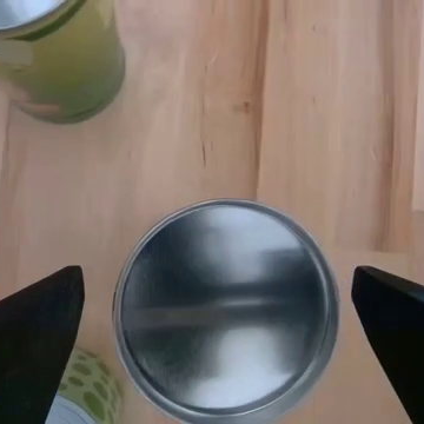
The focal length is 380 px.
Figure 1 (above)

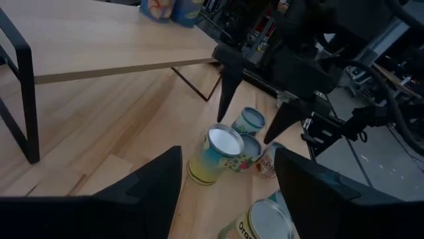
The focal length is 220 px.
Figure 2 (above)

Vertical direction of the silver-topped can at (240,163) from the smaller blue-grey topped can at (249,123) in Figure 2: down
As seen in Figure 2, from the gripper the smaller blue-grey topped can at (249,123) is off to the right.
